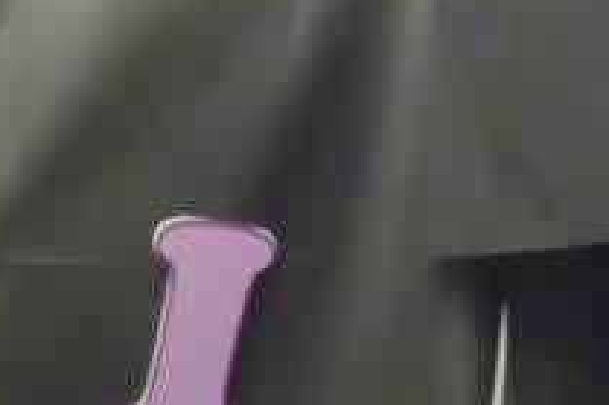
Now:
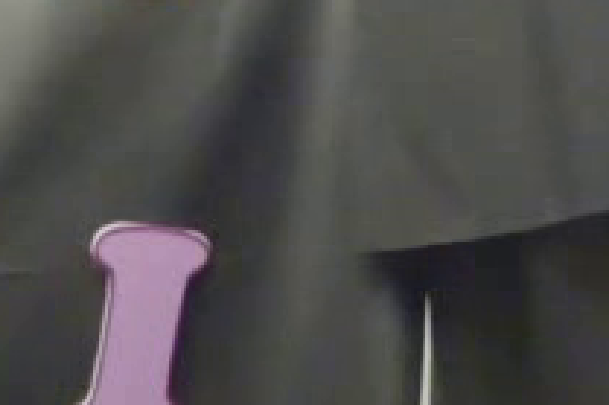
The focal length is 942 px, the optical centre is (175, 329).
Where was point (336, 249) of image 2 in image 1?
[410, 252]
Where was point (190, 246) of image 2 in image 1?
[257, 243]
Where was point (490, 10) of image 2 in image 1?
[594, 3]
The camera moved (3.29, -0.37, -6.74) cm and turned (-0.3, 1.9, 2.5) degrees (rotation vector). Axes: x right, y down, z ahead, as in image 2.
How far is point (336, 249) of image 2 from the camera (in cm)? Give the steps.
Same point in image 1: (410, 252)
Lens distortion: too large to triangulate
Depth by eye ≈ 108.8 cm
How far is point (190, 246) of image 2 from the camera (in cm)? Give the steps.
Same point in image 1: (257, 243)
Lens distortion: too large to triangulate
Depth by eye ≈ 109.0 cm
